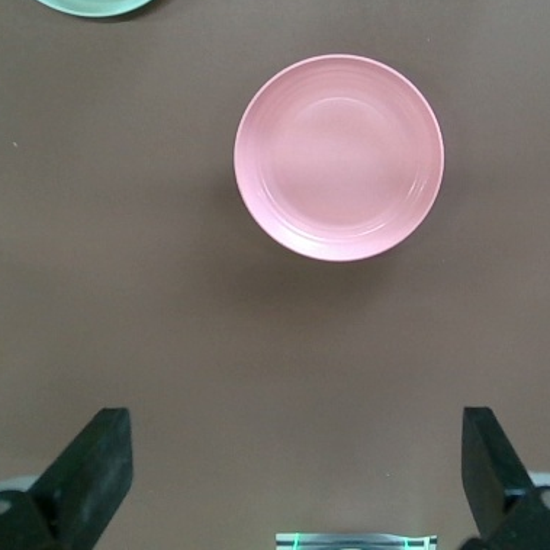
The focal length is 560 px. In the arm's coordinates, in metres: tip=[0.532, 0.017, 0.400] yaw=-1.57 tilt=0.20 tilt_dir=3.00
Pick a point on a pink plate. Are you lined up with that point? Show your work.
Pink plate: pixel (337, 161)
Spot straight below the gripper: (334, 154)
Offset right in the picture ~ 0.003 m
Offset up in the picture ~ -0.007 m
Picture right, in the arm's axes = (cos(yaw), sin(yaw)) = (cos(-1.57), sin(-1.57)) = (0.001, -1.000)
Picture up, in the arm's axes = (-sin(yaw), cos(yaw)) = (1.000, 0.001)
Move = offset right * picture right + offset up * picture up = 0.003 * (0.001, -1.000) + (-0.007) * (1.000, 0.001) = (-0.007, -0.003) m
Target = tip + move = (0.532, 0.017) + (-0.007, -0.003) = (0.525, 0.014) m
Length of the move = sqrt((-0.007)**2 + (-0.003)**2) = 0.008 m
Lined up (within 0.02 m)? 0.008 < 0.02, so yes
